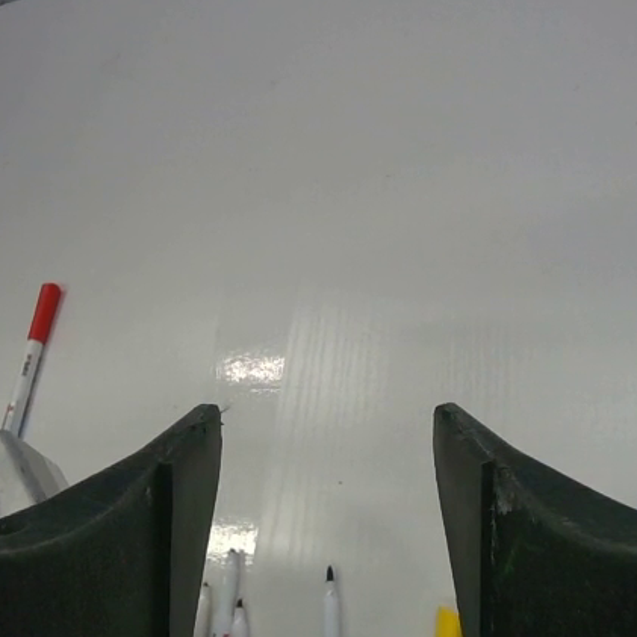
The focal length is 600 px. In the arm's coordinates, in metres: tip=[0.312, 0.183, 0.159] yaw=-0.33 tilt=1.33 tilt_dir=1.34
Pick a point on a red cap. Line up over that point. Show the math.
Red cap: at (46, 298)
Where the gripper would land: (448, 507)
Error right in the picture ~ -0.257 m
Error up in the picture ~ 0.153 m
Picture right, in the arm's axes = (cos(yaw), sin(yaw)) = (cos(-0.33), sin(-0.33)) = (0.946, -0.324)
Picture up, in the arm's axes = (-sin(yaw), cos(yaw)) = (0.324, 0.946)
Move = error right * picture right + error up * picture up = -0.257 * (0.946, -0.324) + 0.153 * (0.324, 0.946) = (-0.194, 0.228) m
Goal = tip + move = (0.312, 0.183) + (-0.194, 0.228) = (0.118, 0.411) m
Length of the move = sqrt((-0.194)**2 + 0.228**2) = 0.299 m
Lined up before the move (within 0.02 m)? 0.299 >= 0.02, so no
